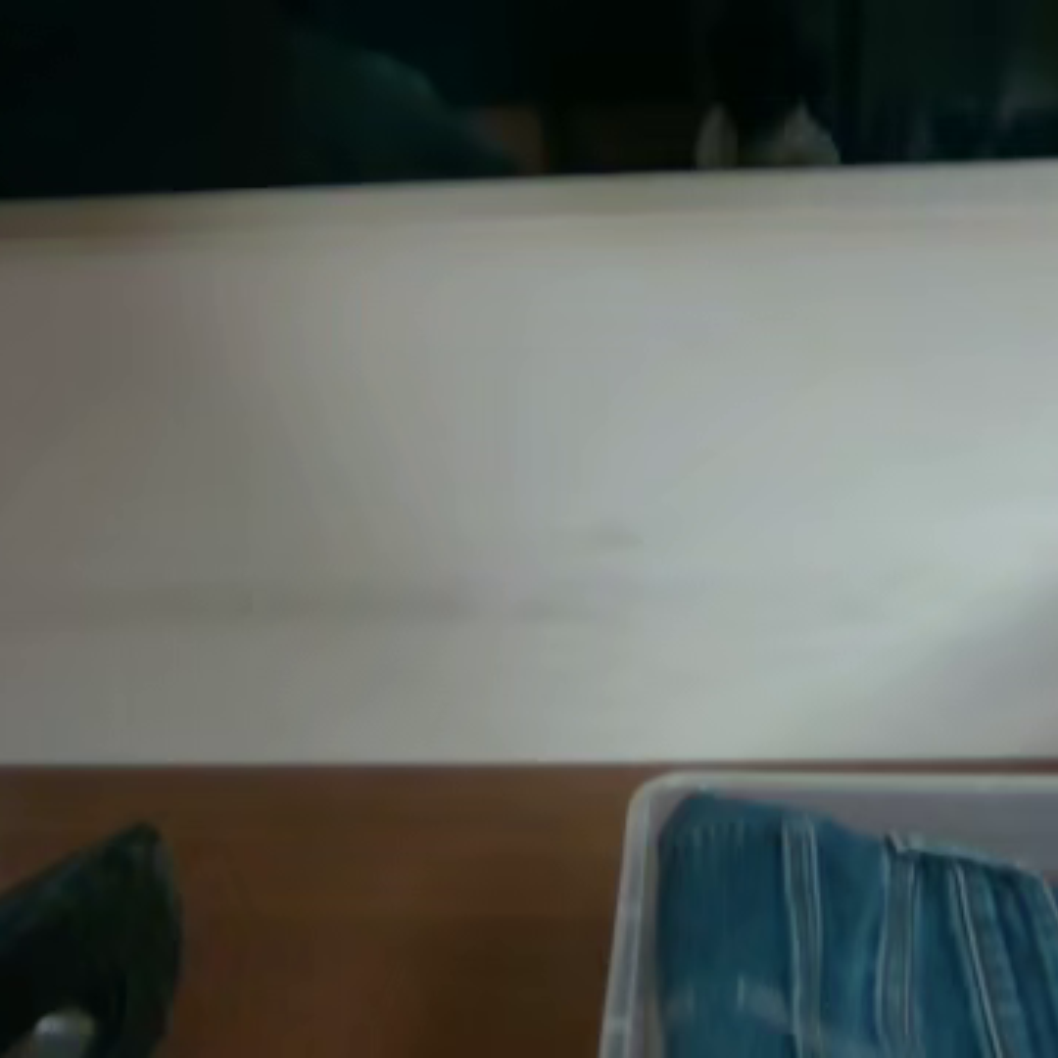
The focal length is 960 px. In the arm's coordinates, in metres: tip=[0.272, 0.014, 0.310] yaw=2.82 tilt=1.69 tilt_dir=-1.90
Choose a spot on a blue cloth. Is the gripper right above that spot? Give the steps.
Blue cloth: at (856, 944)
Going straight down, the gripper lands: below the image
Error right in the image ≈ 0.074 m
Error up in the image ≈ 0.210 m
Image right, in the arm's axes = (cos(yaw), sin(yaw)) = (cos(2.82), sin(2.82)) = (-0.949, 0.316)
Image up, in the arm's axes = (-sin(yaw), cos(yaw)) = (-0.316, -0.949)
Move = error right × image right + error up × image up = 0.074 × (-0.949, 0.316) + 0.210 × (-0.316, -0.949) = (-0.137, -0.176) m
Target = tip + move = (0.272, 0.014) + (-0.137, -0.176) = (0.135, -0.162) m
Distance to move = √((-0.137)² + (-0.176)²) = 0.223 m
Lined up (within 0.02 m)? 0.223 ≥ 0.02, so no
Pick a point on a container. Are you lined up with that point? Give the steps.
Container: at (1033, 821)
Going straight down, the gripper lands: below the image
Error right in the image ≈ 0.167 m
Error up in the image ≈ 0.280 m
Image right, in the arm's axes = (cos(yaw), sin(yaw)) = (cos(2.82), sin(2.82)) = (-0.949, 0.316)
Image up, in the arm's axes = (-sin(yaw), cos(yaw)) = (-0.316, -0.949)
Move = error right × image right + error up × image up = 0.167 × (-0.949, 0.316) + 0.280 × (-0.316, -0.949) = (-0.247, -0.213) m
Target = tip + move = (0.272, 0.014) + (-0.247, -0.213) = (0.025, -0.199) m
Distance to move = √((-0.247)² + (-0.213)²) = 0.326 m
Lined up (within 0.02 m)? 0.326 ≥ 0.02, so no
